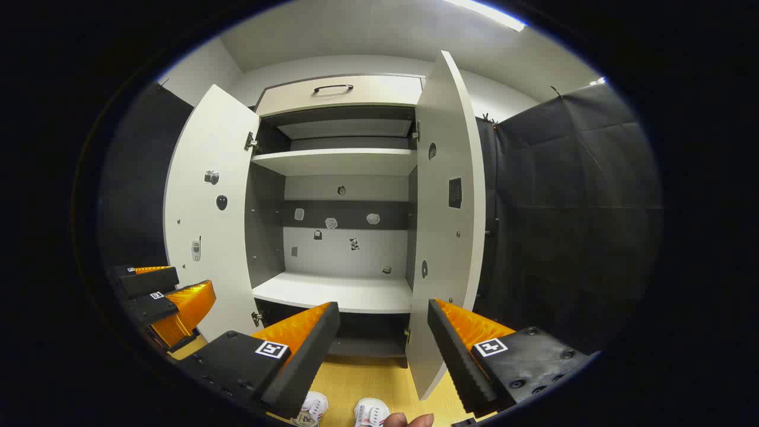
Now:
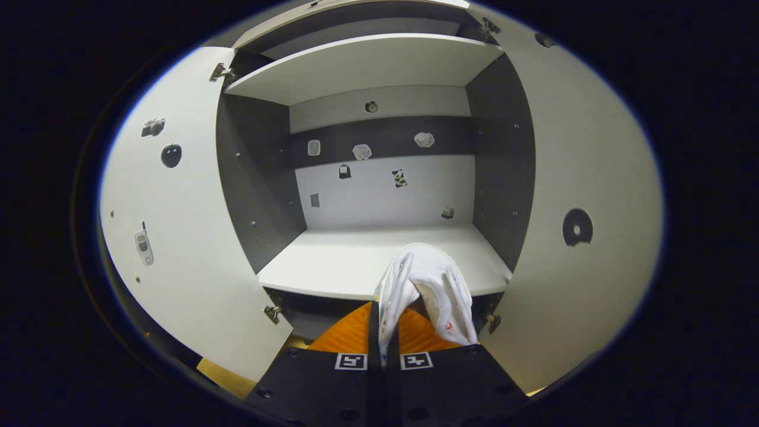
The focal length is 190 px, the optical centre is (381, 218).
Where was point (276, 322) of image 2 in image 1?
[257, 325]
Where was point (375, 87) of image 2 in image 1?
[346, 174]
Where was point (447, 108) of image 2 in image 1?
[392, 195]
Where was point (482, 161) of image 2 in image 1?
[409, 234]
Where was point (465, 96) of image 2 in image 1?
[407, 184]
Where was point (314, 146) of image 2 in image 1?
[299, 213]
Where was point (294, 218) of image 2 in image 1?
[278, 261]
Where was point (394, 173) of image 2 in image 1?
[351, 240]
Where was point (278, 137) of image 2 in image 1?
[276, 200]
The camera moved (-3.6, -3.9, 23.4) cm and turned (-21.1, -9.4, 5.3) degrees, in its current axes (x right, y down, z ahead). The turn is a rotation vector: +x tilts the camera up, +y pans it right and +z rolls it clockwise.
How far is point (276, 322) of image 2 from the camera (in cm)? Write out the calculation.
In image 1: (257, 325)
Lens distortion: too large to triangulate
Depth ≈ 32.1 cm
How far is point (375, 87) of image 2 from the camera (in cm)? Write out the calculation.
In image 1: (346, 174)
Lens distortion: too large to triangulate
Depth ≈ 39.0 cm
